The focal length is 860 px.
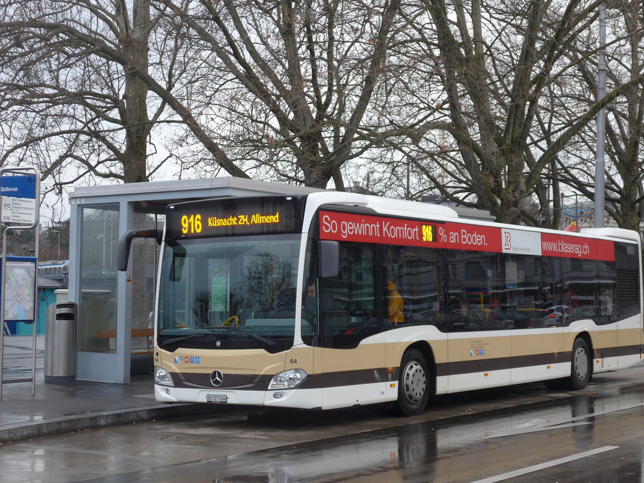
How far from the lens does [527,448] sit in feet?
30.6

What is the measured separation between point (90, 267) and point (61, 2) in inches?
251

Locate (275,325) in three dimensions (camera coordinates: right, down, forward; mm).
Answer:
(-580, 1037, 10679)

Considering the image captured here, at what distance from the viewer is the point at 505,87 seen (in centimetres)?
2003

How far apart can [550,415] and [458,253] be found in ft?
9.04

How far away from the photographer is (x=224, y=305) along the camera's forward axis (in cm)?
1103

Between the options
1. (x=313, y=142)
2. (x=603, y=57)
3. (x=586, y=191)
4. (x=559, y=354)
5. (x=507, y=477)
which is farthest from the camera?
(x=586, y=191)

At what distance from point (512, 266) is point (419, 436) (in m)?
5.09

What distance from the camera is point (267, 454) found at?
911cm

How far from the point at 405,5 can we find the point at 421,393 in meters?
9.78

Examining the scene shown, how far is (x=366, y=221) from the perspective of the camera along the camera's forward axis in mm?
11569

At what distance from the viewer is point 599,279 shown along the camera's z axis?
17.2m

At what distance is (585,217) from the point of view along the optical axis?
35.9 metres

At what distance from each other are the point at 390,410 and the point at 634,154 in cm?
1840

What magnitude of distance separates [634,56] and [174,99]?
12.6 m

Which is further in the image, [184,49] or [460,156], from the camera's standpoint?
[460,156]

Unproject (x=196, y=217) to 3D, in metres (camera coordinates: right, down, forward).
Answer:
(-1.69, -0.32, 11.62)

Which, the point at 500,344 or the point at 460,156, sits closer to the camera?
the point at 500,344

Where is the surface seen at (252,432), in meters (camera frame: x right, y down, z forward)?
(-0.88, 2.41, 10.94)

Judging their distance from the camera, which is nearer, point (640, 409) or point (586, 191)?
point (640, 409)

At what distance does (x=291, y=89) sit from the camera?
1754 centimetres

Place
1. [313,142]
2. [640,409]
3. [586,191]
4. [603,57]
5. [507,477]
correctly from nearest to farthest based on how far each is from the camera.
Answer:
[507,477] → [640,409] → [313,142] → [603,57] → [586,191]

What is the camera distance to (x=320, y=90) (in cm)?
1897
